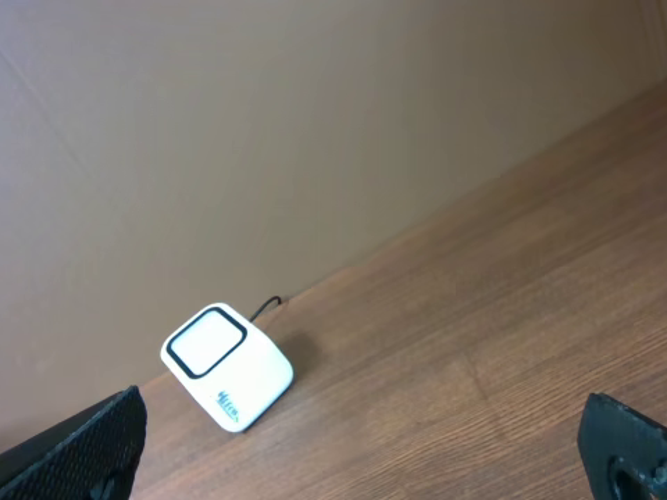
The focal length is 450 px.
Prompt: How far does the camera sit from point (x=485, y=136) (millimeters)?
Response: Maybe 594 mm.

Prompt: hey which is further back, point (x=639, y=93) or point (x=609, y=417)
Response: Point (x=639, y=93) is further away.

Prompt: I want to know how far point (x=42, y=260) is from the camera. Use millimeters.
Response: The depth is 608 mm.

